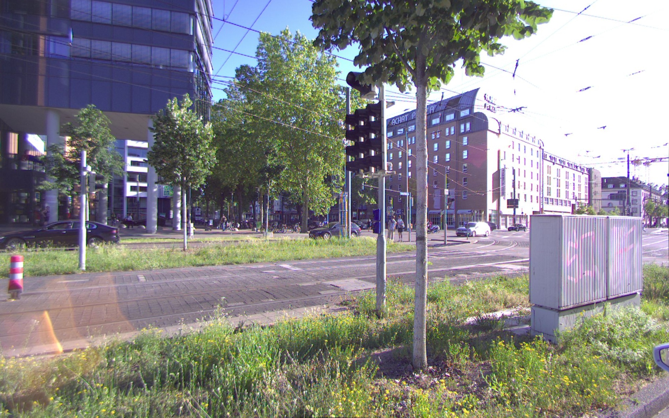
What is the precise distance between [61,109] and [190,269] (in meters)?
28.2

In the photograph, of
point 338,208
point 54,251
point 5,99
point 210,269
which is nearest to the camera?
point 210,269

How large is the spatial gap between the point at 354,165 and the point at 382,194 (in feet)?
2.24

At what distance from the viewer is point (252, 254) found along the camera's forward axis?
1415 centimetres

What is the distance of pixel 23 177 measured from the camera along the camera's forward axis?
95.0 ft

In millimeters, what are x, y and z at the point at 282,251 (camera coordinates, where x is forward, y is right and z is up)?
(15157, -2400, -1692)

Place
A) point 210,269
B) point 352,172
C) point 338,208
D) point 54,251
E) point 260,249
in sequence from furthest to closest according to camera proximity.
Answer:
point 338,208, point 260,249, point 54,251, point 210,269, point 352,172

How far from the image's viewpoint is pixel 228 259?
12286mm

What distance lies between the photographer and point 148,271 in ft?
32.5

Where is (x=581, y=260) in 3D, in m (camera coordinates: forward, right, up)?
(4.31, 3.07, -0.60)

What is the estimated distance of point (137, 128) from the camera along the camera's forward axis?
115 ft

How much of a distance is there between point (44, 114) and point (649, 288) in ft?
135

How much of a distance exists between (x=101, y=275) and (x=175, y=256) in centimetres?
319

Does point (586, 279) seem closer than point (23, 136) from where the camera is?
Yes

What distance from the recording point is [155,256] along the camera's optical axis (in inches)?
474

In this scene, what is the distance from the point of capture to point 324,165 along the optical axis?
1334 inches

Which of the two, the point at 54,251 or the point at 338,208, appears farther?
the point at 338,208

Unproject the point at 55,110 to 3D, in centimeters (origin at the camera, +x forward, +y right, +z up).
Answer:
(2821, -2317, 795)

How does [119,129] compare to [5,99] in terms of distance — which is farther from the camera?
[119,129]

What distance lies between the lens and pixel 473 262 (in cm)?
1256

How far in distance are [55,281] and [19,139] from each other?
3878cm

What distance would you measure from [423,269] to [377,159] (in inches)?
245

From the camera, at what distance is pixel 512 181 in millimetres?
67666
